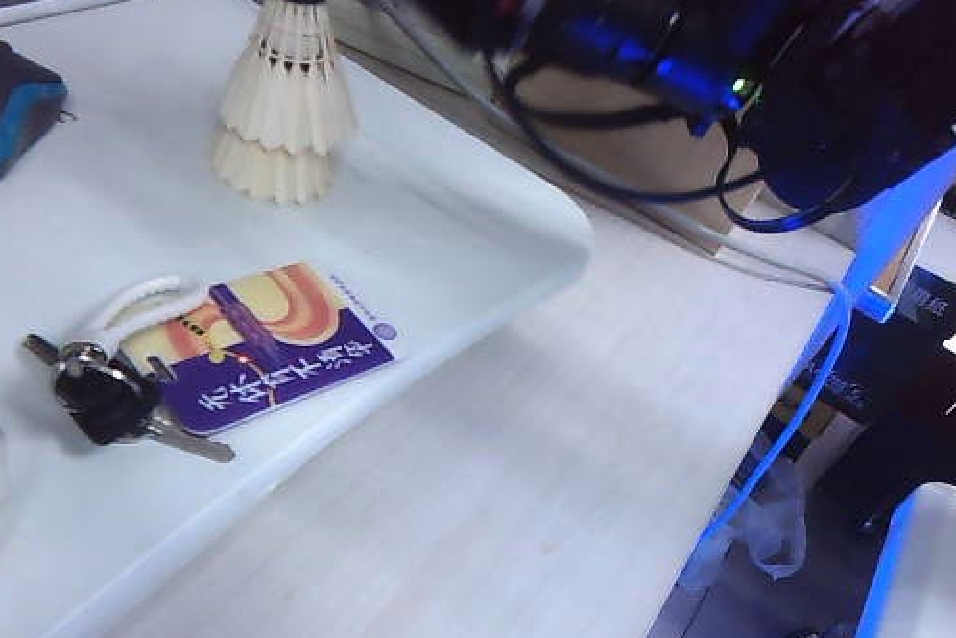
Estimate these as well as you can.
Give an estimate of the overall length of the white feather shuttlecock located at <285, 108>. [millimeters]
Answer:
approximately 87 mm
